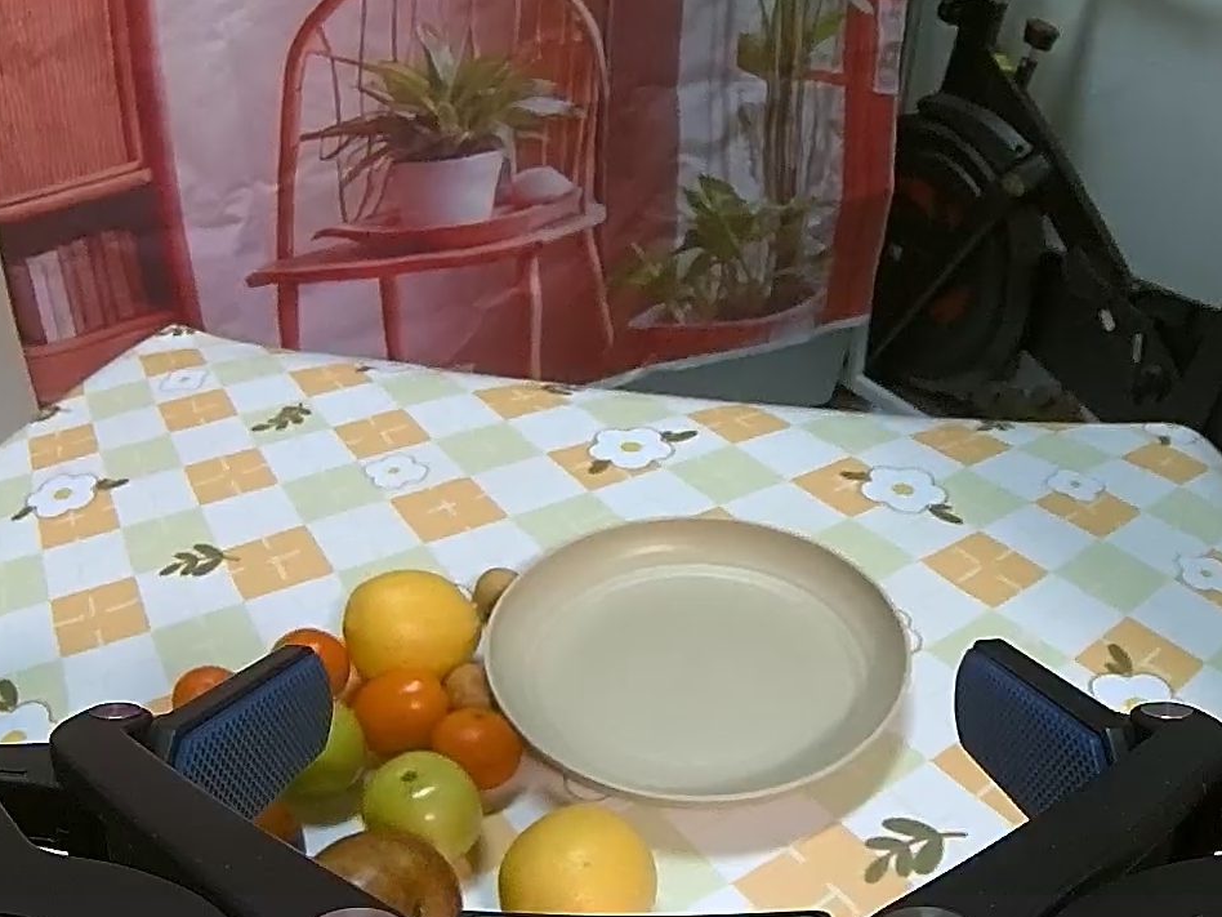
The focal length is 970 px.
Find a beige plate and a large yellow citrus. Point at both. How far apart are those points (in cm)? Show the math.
Beige plate: at (676, 660), depth ≈ 45.1 cm
Large yellow citrus: at (404, 619), depth ≈ 41.4 cm
Offset in the image plane ≈ 12.5 cm
Depth offset = 45.1 - 41.4 = 3.7 cm
Distance = √(offset in the image plane² + depth offset²) = √(12.5² + 3.7²) = 13.0 cm
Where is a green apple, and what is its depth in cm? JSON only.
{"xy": [418, 795], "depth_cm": 33.4}
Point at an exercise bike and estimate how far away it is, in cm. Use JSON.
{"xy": [1006, 265], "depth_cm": 139.0}
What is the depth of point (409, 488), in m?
0.589
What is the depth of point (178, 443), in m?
0.629
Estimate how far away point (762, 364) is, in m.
1.481
